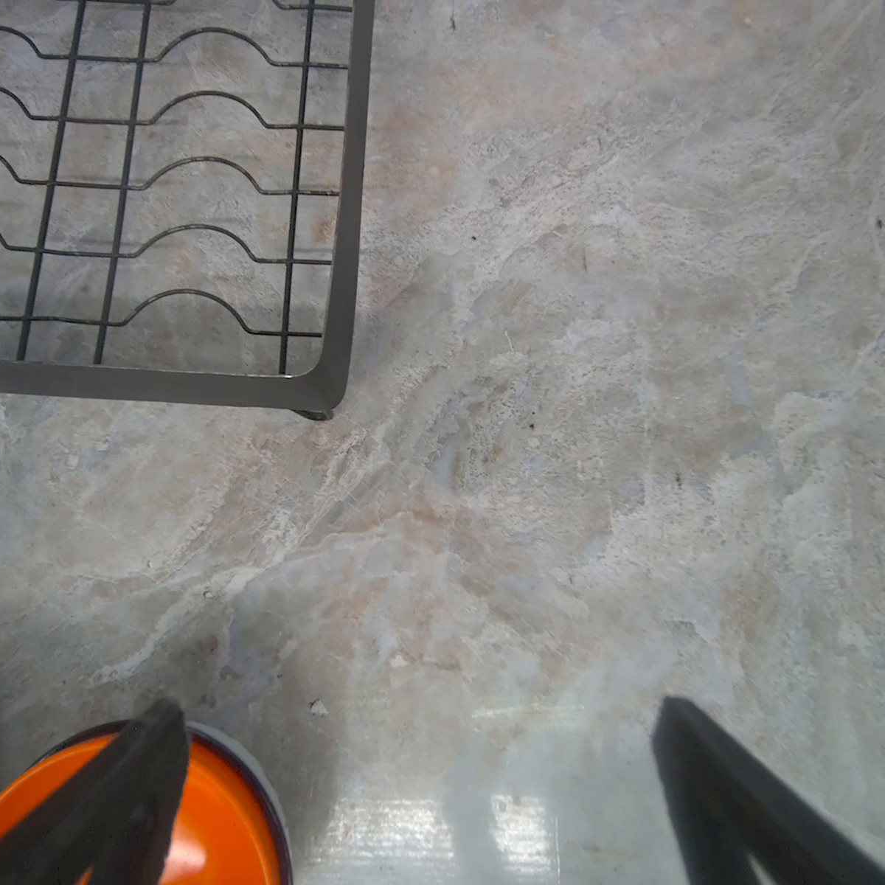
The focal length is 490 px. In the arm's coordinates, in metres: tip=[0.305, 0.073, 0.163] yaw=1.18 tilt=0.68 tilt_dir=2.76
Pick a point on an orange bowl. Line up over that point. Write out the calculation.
Orange bowl: pixel (226, 837)
Where the gripper would land: (419, 621)
Error right in the image ≈ -0.069 m
Error up in the image ≈ -0.064 m
Image right, in the arm's axes = (cos(yaw), sin(yaw)) = (cos(1.18), sin(1.18)) = (0.381, 0.925)
Image up, in the arm's axes = (-sin(yaw), cos(yaw)) = (-0.925, 0.381)
Move = error right × image right + error up × image up = -0.069 × (0.381, 0.925) + (-0.064) × (-0.925, 0.381) = (0.033, -0.088) m
New position = tip + move = (0.305, 0.073) + (0.033, -0.088) = (0.338, -0.015) m
Distance to move = √(0.033² + (-0.088)²) = 0.094 m
Lined up before the move (within 0.02 m)? 0.094 ≥ 0.02, so no
